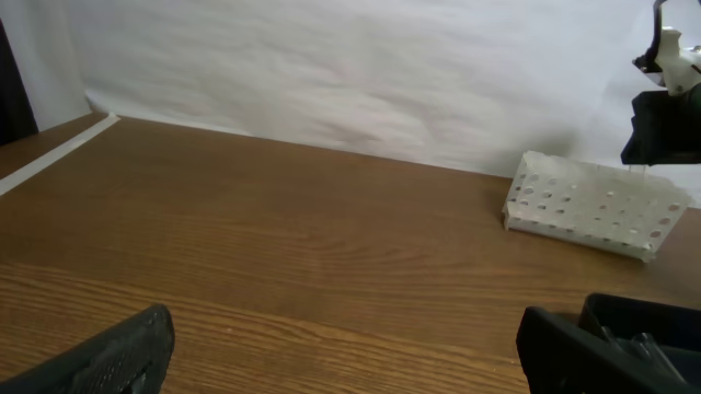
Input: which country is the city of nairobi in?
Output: nairobi is in kenya.
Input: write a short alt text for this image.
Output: a robot gripper's view of a wooden table with a white perforated rack and a black container on the right.
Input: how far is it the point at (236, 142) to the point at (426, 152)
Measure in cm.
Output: 33.3
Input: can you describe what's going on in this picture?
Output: a gripper's two dark fingers reach in from the bottom corners over a mostly empty brown wood-grain table. on the right there's a white holder with lots of round holes, a black container at the lower edge, and part of some black and white equipment above. a plain white sheet or wall runs behind the table, and a strip of white tape crosses the table on the left.
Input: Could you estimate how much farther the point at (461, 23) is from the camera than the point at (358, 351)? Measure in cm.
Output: 22.9
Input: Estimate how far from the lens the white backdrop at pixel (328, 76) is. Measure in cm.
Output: 58.0
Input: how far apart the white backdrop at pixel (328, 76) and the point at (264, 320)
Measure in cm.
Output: 41.4
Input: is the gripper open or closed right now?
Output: it's open
